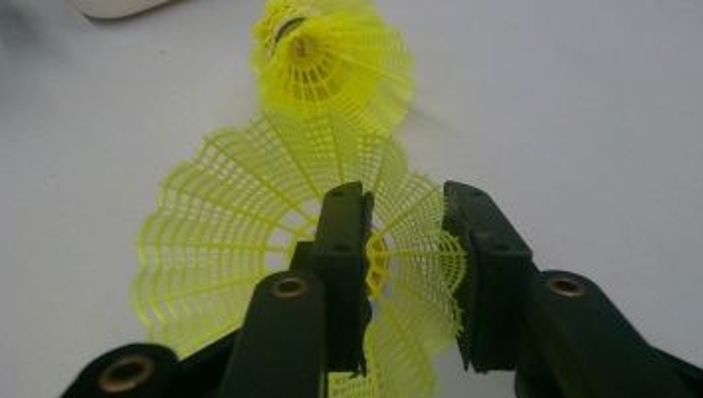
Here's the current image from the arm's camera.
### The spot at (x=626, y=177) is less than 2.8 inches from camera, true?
No.

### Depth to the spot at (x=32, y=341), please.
6.0 inches.

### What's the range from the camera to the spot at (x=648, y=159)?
7.1 inches.

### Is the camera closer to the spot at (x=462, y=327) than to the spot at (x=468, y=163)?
Yes.

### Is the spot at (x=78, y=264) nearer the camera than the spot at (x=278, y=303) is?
No.

